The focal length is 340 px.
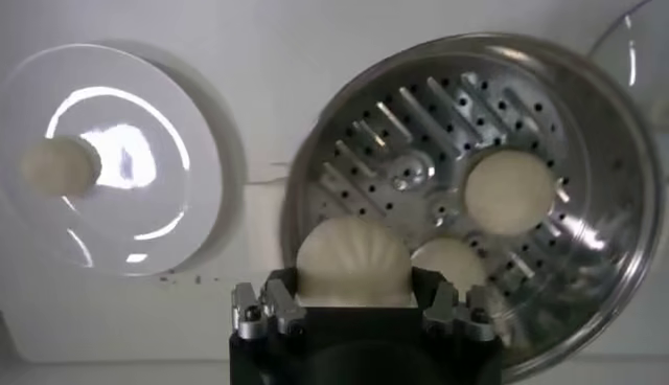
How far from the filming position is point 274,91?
44.8 cm

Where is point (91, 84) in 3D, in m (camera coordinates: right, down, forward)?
(-0.324, -0.144, 0.445)

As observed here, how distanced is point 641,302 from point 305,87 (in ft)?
1.995

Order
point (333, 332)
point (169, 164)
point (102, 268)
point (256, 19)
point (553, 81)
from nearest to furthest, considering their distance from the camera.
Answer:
point (333, 332)
point (553, 81)
point (256, 19)
point (169, 164)
point (102, 268)

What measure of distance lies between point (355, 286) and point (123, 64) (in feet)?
1.369

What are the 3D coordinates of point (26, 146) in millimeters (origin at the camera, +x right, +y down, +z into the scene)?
(-436, -66, 475)

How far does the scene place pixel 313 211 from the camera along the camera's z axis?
34.9cm

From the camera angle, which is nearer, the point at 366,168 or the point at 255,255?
the point at 255,255

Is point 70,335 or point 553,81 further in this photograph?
point 70,335

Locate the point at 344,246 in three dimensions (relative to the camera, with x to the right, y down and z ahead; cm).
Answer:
(0.4, 3.3, 22.0)

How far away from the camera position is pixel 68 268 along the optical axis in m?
0.537

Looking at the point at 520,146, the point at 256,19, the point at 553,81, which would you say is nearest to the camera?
the point at 553,81

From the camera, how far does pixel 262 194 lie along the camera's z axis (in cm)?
28.2

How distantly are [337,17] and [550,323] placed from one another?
407mm

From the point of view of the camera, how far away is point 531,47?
0.235 meters

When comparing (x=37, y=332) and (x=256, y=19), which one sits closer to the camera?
(x=256, y=19)

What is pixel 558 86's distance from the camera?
28.2 cm

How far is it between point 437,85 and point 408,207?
119mm

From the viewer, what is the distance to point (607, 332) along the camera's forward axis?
55.0 centimetres

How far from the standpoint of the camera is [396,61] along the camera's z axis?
0.243 metres

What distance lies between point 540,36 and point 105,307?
0.753 m

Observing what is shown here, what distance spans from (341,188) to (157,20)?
0.323m

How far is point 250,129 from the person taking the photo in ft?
1.521
